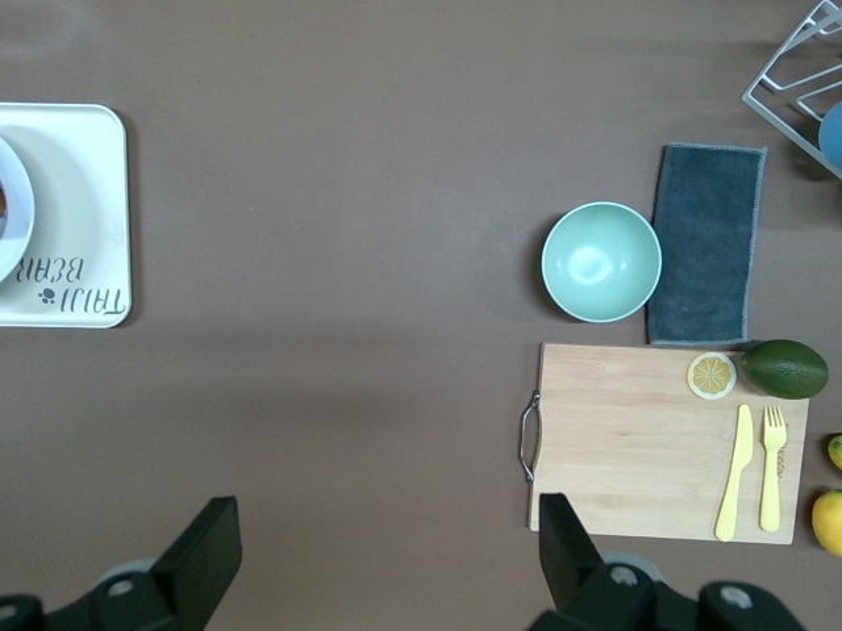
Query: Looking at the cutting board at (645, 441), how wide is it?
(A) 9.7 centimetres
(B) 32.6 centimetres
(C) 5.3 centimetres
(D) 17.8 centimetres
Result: (B) 32.6 centimetres
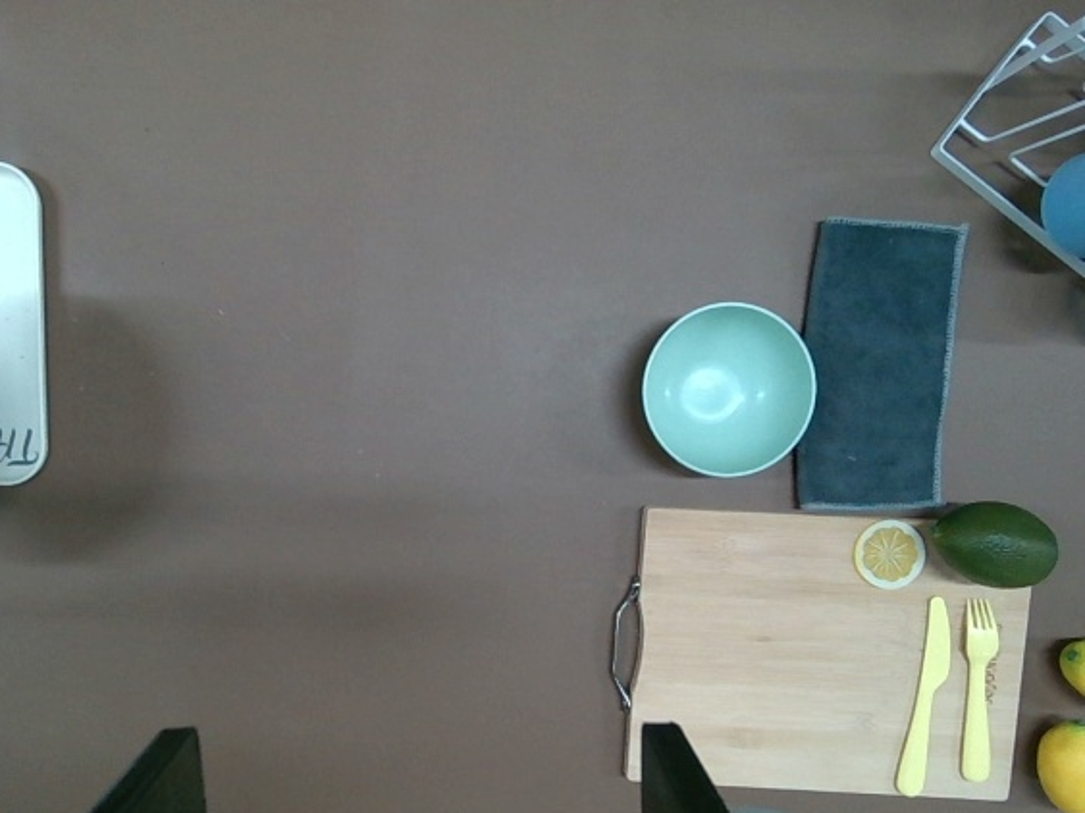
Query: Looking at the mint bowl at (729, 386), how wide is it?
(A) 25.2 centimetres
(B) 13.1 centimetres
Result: (B) 13.1 centimetres
